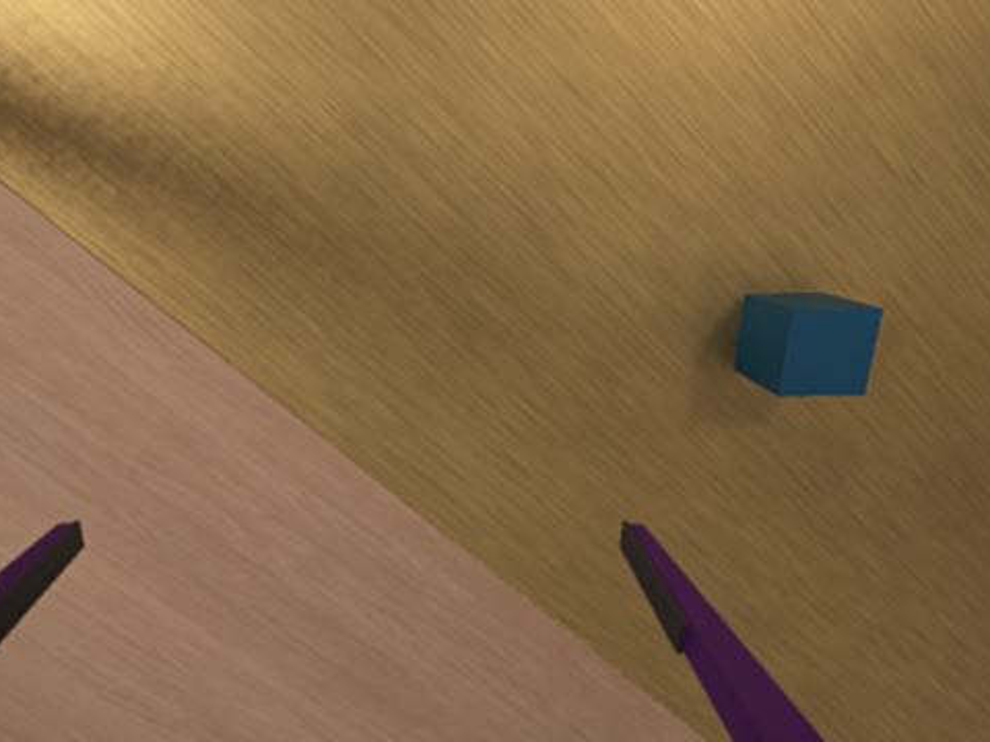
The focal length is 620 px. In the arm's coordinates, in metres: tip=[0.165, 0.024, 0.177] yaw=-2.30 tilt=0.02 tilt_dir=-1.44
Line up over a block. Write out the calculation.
Block: pixel (807, 343)
Going straight down, the gripper lands at: (390, 285)
Gap right in the image ≈ 0.204 m
Gap up in the image ≈ -0.020 m
Image right, in the arm's axes = (cos(yaw), sin(yaw)) = (cos(-2.30), sin(-2.30)) = (-0.666, -0.746)
Image up, in the arm's axes = (-sin(yaw), cos(yaw)) = (0.746, -0.666)
Move = gap right · image right + gap up · image up = 0.204 · (-0.666, -0.746) + (-0.020) · (0.746, -0.666) = (-0.151, -0.139) m
New position = tip + move = (0.165, 0.024) + (-0.151, -0.139) = (0.014, -0.115) m
Length of the move = √((-0.151)² + (-0.139)²) = 0.205 m
Lined up already (within 0.02 m)? 0.205 ≥ 0.02, so no
